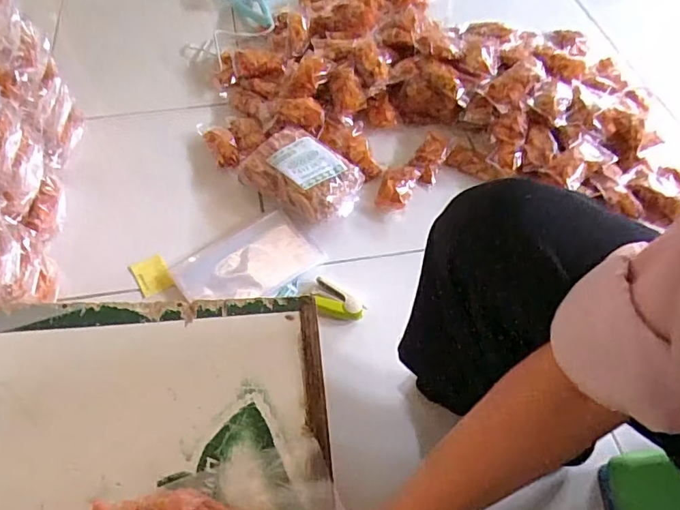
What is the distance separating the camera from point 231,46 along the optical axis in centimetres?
106.9

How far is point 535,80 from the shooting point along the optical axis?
934mm

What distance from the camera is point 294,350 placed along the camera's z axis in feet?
1.765

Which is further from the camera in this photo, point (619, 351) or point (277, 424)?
point (277, 424)

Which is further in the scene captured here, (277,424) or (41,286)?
(41,286)

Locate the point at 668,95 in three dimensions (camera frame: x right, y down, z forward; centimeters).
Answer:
(65.1, -31.8, 107.2)

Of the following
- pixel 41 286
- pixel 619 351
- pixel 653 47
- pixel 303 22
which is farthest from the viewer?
pixel 653 47

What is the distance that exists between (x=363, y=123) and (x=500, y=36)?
0.329 metres

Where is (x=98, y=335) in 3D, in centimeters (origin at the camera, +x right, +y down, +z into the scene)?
(-25.3, 8.5, 51.4)

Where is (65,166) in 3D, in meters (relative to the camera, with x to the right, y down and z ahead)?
(-0.506, -0.164, 0.897)

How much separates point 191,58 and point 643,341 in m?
1.020

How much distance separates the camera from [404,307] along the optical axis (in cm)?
73.2

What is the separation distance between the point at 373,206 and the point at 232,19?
0.665m

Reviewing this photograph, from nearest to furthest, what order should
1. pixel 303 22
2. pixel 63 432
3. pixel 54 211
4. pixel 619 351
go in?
1. pixel 619 351
2. pixel 63 432
3. pixel 54 211
4. pixel 303 22

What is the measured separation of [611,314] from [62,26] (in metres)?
1.668

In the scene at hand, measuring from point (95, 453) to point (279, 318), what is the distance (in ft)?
0.723

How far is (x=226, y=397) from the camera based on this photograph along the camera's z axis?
1.633 feet

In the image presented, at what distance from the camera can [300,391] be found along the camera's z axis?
1.690 ft

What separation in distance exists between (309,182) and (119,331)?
1.274 ft

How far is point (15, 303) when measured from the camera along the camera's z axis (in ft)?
2.058

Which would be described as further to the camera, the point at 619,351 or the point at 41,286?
the point at 41,286

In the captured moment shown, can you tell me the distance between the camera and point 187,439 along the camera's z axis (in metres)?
0.469

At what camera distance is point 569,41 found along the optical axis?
1.048 m
